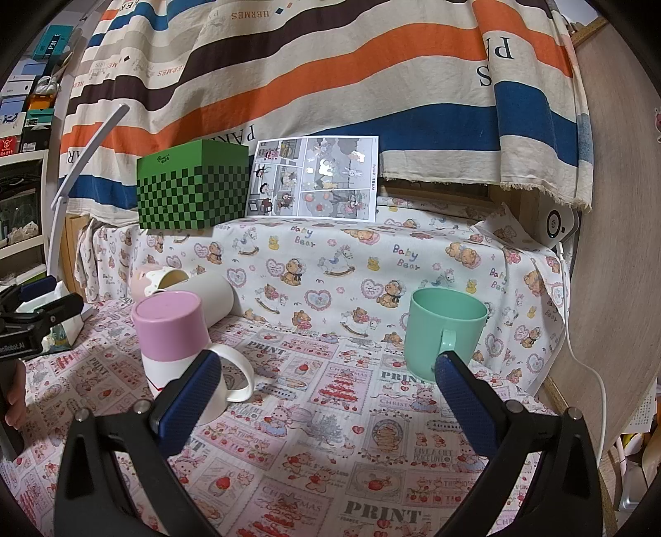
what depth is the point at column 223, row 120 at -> ~38.5 cm
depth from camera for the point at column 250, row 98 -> ~38.5 cm
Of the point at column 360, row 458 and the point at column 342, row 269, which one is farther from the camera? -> the point at column 342, row 269
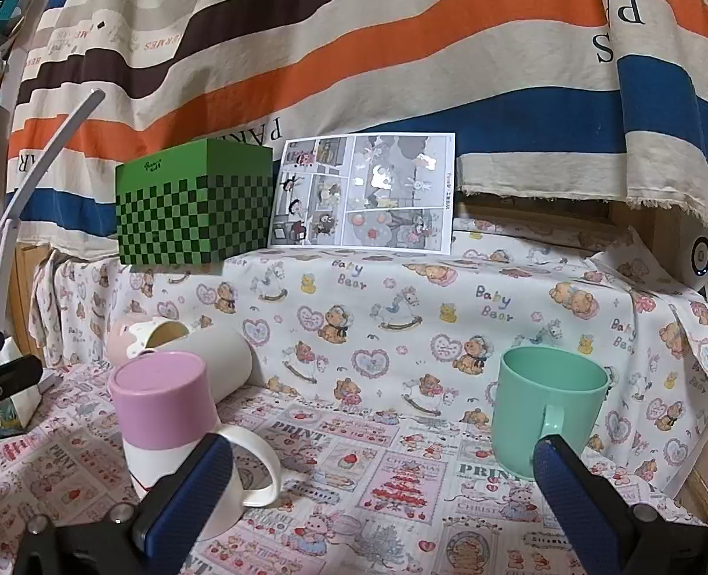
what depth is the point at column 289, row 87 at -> ~44.6 cm
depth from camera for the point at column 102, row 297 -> ~46.5 cm
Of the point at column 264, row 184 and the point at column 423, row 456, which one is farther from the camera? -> the point at column 264, row 184
